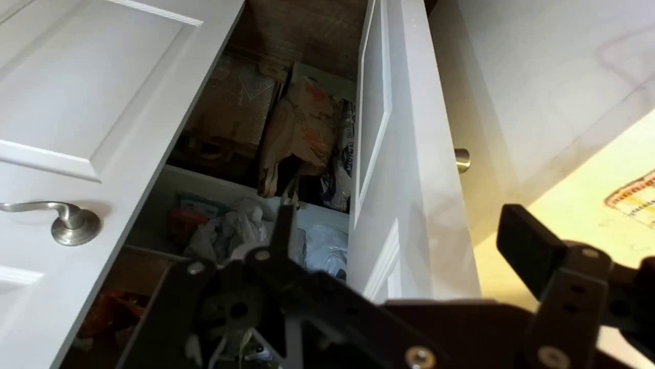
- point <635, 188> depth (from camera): 48.7 centimetres
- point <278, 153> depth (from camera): 111.6 centimetres
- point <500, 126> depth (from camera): 67.9 centimetres
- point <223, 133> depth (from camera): 126.5 centimetres
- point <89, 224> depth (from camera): 61.9 centimetres
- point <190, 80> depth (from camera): 91.6 centimetres
